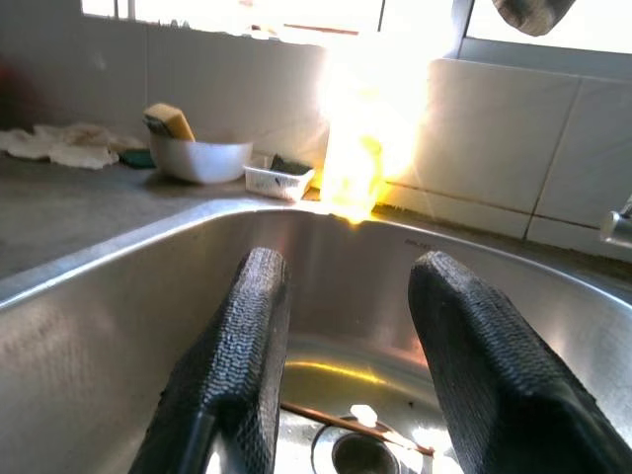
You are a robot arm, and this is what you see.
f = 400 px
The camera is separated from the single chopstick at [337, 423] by 16.7 in.
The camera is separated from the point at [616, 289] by 14.8 in.
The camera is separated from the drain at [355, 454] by 15.7 in.
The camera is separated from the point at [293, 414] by 16.9 in.
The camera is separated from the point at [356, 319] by 19.6 in.
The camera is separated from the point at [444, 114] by 18.3 in.
